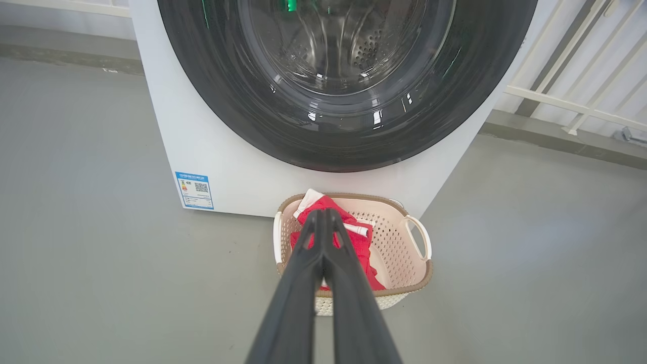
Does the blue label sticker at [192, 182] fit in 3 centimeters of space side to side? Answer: No
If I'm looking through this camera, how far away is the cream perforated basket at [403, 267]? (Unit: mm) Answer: 556 millimeters
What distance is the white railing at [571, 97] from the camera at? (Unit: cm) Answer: 128.4 centimeters
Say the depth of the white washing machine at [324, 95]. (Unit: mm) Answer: 434 millimeters
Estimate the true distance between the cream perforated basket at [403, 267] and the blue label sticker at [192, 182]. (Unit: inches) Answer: 20.0 inches
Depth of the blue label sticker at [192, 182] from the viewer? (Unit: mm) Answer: 534 millimeters
